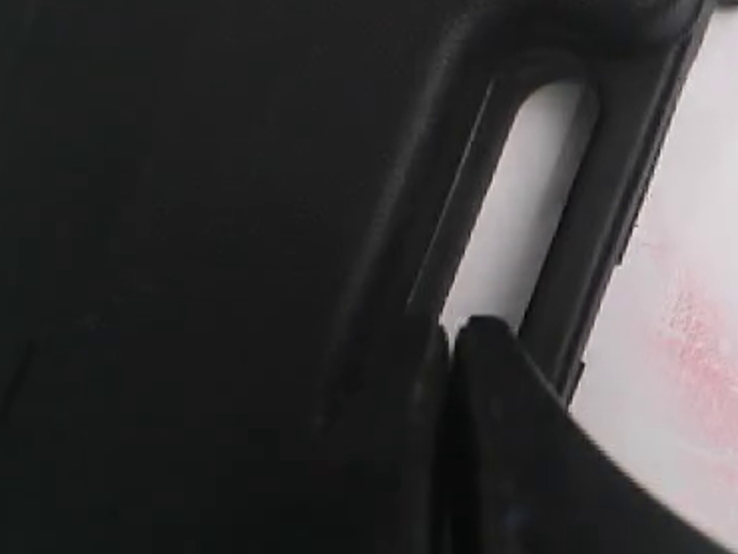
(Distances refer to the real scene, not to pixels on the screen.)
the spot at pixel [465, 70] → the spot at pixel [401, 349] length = 12 centimetres.
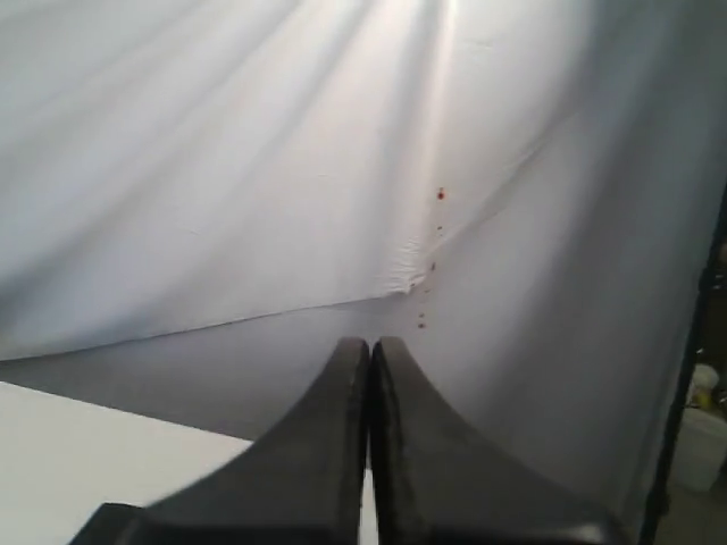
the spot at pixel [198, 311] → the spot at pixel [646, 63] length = 90 centimetres.
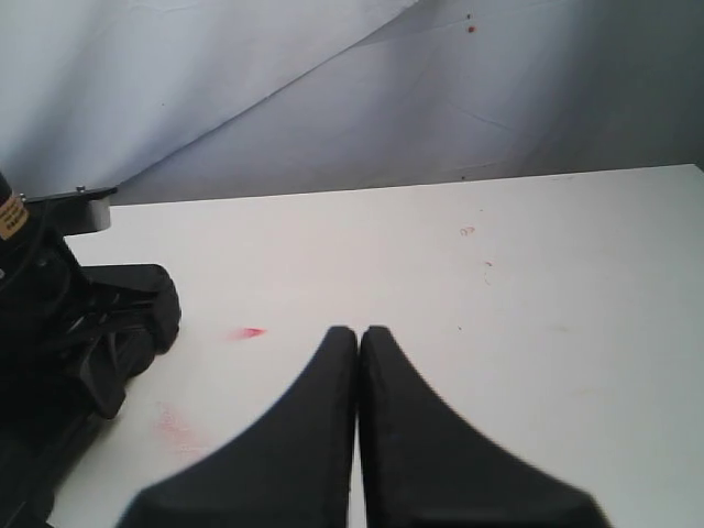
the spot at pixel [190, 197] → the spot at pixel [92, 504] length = 76 centimetres.
